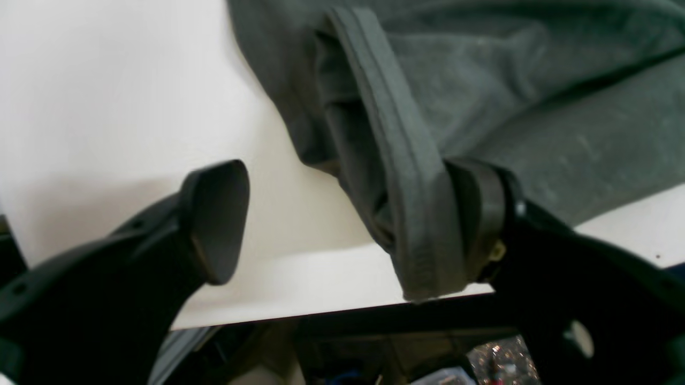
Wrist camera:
Find the depth of the surface at column 258, row 154. I need it in centimeters.
about 20.0 centimeters
Find the depth of the surface at column 169, row 143. I need it in centimeters.
about 21.4 centimeters
Find the depth of the surface at column 284, row 148. I need it in centimeters.
about 19.3 centimeters
Find the depth of the surface at column 305, row 246. I need it in centimeters.
about 21.3 centimeters
Find the depth of the surface at column 499, row 348. I need it in centimeters.
about 50.2 centimeters
Find the depth of the surface at column 330, row 186. I need it in centimeters.
about 19.3 centimeters
How far off is the surface at column 305, row 246 from the surface at column 284, row 148? I need it in centimeters.
about 7.2 centimeters
Does the surface at column 42, row 148 fall at a range of less than 38 centimeters from the camera? True or false?
true
